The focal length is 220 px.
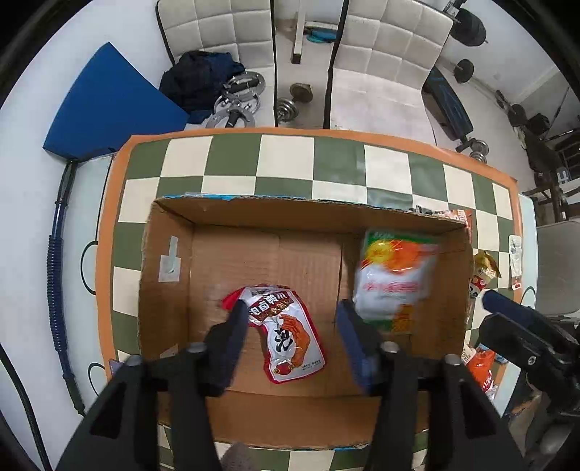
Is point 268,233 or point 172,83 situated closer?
point 268,233

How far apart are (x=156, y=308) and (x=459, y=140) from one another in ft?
5.907

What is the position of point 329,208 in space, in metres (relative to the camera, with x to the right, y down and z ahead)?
(0.033, -0.033, 0.191)

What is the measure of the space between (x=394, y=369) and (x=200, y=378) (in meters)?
0.070

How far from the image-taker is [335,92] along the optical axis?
2.068 ft

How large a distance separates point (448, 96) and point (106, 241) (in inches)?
72.88

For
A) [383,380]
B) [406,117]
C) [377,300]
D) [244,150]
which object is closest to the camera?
[383,380]

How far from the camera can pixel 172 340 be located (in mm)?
221

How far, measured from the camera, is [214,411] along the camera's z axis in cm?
20.6

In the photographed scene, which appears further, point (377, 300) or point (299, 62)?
point (299, 62)

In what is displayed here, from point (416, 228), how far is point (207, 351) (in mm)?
238

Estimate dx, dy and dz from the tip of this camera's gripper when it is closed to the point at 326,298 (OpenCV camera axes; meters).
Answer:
(0.044, 0.032, 0.145)

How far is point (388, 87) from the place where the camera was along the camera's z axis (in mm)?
649

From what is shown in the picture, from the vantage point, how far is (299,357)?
26.1 cm

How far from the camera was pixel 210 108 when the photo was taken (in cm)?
60.7

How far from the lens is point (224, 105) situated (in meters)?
0.612

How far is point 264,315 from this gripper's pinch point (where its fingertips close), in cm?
14.0

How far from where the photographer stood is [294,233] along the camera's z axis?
28.0 cm

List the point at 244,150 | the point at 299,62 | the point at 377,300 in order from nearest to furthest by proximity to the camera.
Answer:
the point at 377,300 → the point at 244,150 → the point at 299,62

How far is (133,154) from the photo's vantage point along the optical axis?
29.4 cm

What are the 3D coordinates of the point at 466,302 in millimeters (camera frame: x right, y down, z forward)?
(185, 60, 177)

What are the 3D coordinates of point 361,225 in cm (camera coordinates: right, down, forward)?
(7.6, -2.2, 23.7)

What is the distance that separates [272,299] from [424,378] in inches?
8.22

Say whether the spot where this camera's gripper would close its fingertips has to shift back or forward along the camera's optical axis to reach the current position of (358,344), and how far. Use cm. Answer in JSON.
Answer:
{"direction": "back", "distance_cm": 4.7}

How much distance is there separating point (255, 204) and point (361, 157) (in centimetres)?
20.0

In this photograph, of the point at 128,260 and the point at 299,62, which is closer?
the point at 128,260

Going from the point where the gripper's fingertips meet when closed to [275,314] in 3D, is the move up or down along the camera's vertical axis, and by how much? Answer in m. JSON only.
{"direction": "down", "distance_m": 0.048}
